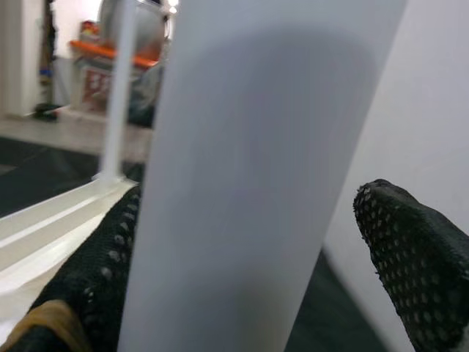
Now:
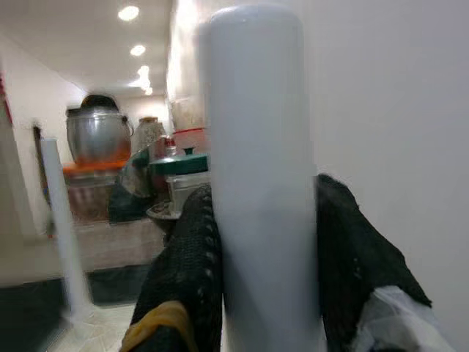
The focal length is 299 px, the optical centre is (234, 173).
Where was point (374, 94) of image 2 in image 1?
out of view
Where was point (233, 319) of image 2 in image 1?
on the gripper
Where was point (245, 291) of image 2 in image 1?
moved
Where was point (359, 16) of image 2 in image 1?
out of view
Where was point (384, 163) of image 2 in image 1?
out of view
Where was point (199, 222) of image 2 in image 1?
on the gripper
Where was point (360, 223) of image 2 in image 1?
on the gripper
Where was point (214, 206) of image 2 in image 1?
on the gripper
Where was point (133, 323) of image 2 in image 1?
on the gripper
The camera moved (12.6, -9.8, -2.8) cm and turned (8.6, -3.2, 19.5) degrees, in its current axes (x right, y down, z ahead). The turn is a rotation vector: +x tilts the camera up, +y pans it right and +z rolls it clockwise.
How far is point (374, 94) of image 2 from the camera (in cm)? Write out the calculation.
Match in image 1: out of view, so can't triangulate
Depth ≈ 39.9 cm
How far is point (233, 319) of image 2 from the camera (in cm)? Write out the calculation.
Match in image 1: it moves with the camera, so can't triangulate
Depth ≈ 7.7 cm
